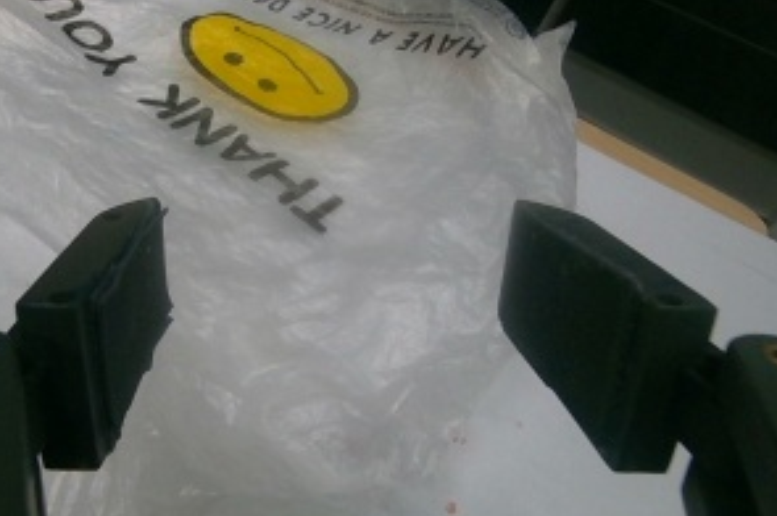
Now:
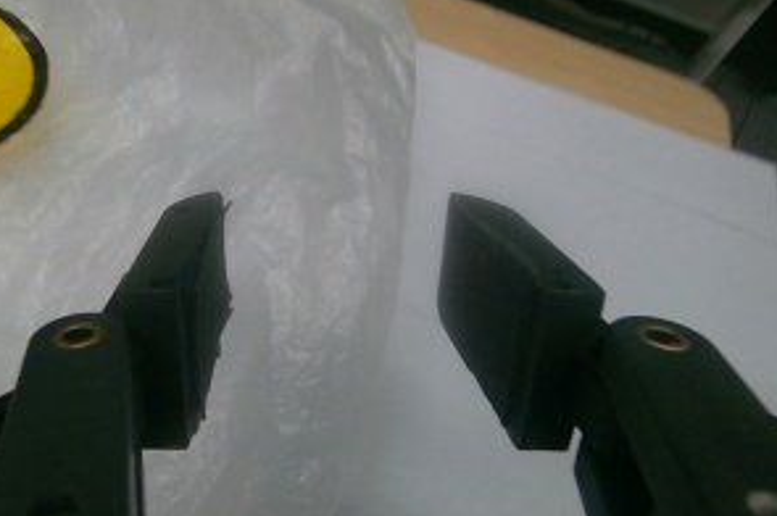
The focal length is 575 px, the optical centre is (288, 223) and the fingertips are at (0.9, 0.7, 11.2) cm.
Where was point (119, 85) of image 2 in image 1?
[404, 103]
